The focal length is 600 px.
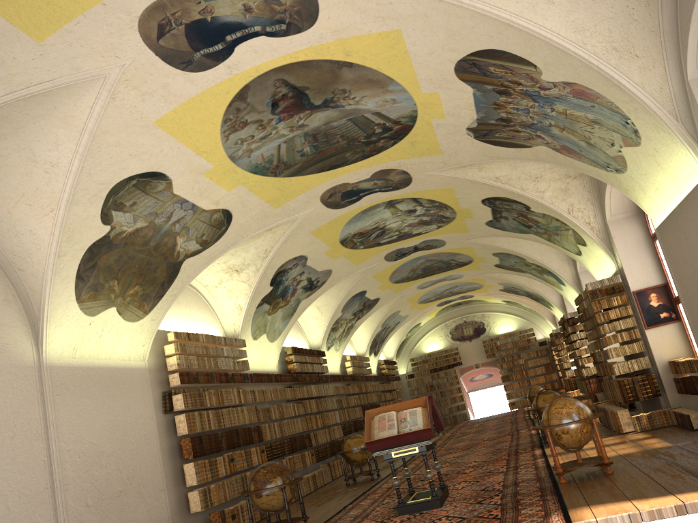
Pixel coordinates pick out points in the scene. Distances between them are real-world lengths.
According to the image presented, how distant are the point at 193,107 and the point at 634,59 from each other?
6.72m

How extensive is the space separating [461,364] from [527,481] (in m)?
29.5

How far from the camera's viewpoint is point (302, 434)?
22055 millimetres

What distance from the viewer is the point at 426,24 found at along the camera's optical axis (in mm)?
8780

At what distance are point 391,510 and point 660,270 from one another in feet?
29.9

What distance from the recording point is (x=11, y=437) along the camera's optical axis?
32.0 ft

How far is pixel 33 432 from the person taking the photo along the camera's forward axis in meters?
10.2

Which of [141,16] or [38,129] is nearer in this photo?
[141,16]

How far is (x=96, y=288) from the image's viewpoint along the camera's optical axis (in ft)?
38.6

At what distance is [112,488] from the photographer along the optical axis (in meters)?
11.5

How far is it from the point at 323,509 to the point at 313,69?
32.7 ft

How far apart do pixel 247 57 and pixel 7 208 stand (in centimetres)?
467

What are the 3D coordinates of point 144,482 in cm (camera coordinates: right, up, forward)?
(-423, -433, 1253)

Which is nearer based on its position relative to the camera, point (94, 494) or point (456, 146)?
point (94, 494)

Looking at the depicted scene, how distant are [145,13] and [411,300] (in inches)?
1040

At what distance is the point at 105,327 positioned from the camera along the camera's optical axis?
40.5 ft

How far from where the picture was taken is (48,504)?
10.1m

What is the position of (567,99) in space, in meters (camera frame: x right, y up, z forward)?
(3.55, 2.83, 9.82)

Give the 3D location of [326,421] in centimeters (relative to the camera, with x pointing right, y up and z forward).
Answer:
(-87, -564, 2297)

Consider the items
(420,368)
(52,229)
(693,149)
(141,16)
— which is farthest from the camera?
(420,368)

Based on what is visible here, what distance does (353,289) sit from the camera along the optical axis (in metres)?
24.8

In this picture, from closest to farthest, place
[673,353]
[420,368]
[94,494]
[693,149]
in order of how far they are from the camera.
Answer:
[693,149] < [94,494] < [673,353] < [420,368]
